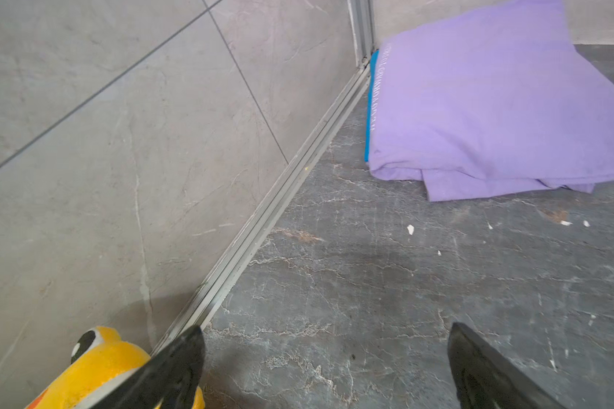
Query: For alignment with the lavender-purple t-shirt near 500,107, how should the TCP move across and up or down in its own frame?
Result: right by 176 mm; up by 56 mm
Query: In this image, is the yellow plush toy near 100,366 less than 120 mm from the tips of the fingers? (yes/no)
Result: no
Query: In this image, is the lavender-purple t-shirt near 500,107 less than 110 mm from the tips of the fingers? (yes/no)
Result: no
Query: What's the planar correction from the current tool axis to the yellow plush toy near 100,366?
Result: left by 175 mm; down by 104 mm
